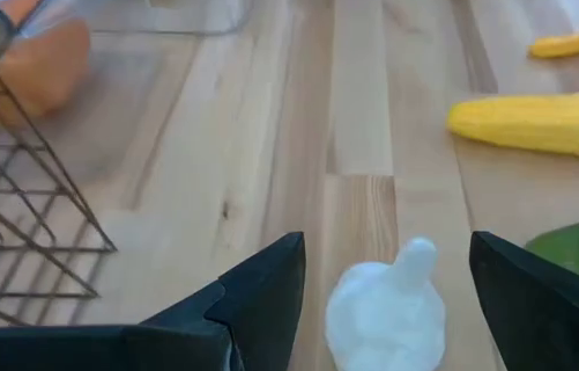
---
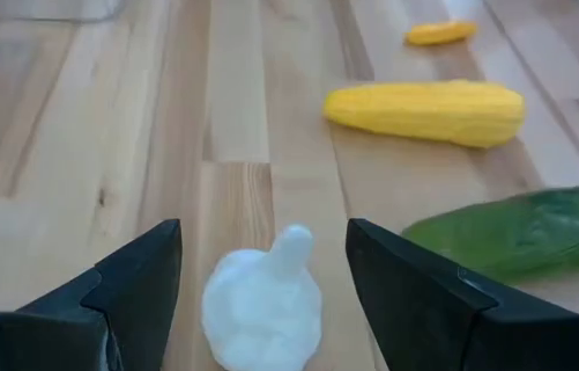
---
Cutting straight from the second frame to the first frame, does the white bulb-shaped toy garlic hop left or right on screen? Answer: right
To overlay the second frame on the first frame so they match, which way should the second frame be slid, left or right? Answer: right
